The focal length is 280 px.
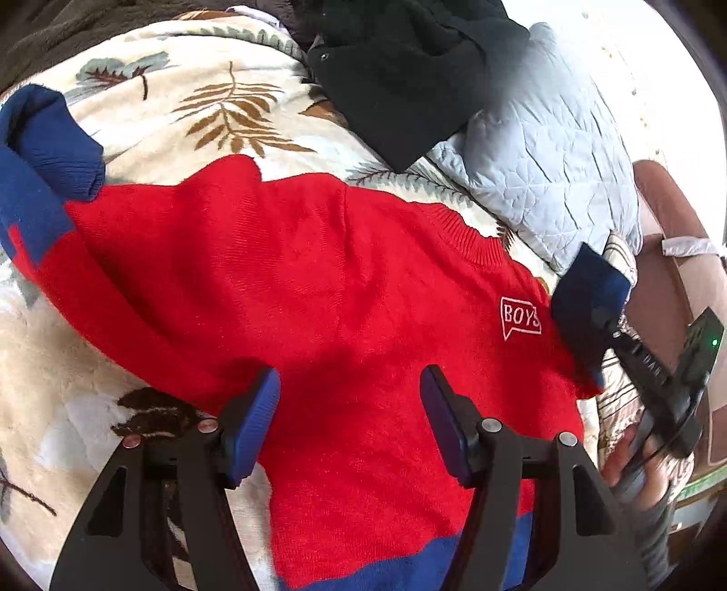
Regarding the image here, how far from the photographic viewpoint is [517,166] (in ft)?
0.974

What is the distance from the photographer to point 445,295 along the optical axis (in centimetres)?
21.9

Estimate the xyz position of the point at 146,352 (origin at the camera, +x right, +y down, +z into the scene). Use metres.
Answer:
(-0.086, 0.023, 0.093)

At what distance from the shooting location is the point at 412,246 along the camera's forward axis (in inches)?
8.60

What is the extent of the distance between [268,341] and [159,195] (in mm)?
102

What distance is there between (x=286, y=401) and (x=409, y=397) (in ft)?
0.225

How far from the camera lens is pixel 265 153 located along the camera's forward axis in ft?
0.656

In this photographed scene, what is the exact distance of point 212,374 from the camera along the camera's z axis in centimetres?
11.0

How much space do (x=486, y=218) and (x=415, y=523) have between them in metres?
0.373

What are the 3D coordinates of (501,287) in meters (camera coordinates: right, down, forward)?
(0.157, -0.010, 0.260)

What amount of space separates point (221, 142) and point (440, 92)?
229 mm

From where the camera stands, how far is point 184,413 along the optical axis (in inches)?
4.14

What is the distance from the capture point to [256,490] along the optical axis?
4.18 inches

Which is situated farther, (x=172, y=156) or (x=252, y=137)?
(x=252, y=137)

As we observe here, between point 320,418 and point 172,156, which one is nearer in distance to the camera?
point 320,418

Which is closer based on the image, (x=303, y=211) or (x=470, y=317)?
(x=303, y=211)

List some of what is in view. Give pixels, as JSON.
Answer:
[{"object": "leaf-print blanket", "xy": [136, 113]}]

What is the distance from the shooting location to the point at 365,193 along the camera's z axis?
0.204m
